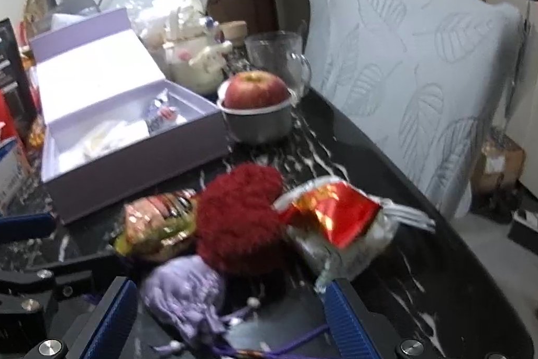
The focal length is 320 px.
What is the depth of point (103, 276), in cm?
14.9
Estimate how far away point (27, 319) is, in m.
0.090
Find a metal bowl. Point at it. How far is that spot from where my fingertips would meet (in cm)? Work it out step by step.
Where the fingertips would meet: pixel (233, 283), depth ≈ 12.9 cm
Metal bowl: pixel (271, 123), depth ≈ 36.1 cm
Ahead = object depth - fingertip depth = 36.1 - 12.9 = 23.2 cm
Right of the fingertips ≈ 4.5 cm
Down from the fingertips ≈ -11.7 cm
Straight-line distance = √(ahead² + right² + down²) = √(23.2² + 4.5² + (-11.7)²) = 26.4 cm
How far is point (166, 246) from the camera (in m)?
0.230
